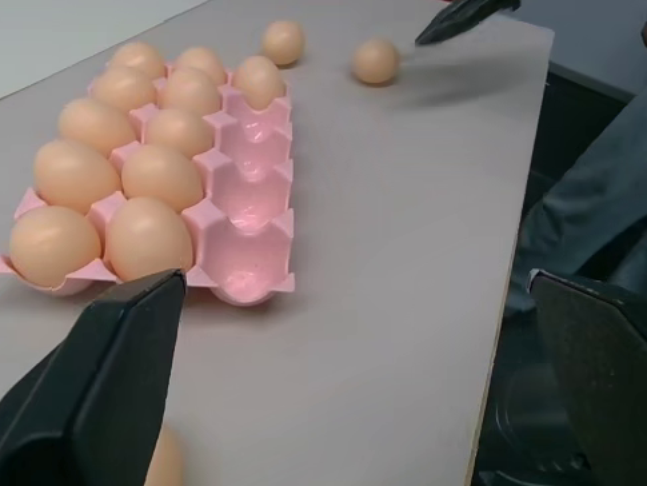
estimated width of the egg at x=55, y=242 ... 3.5 centimetres
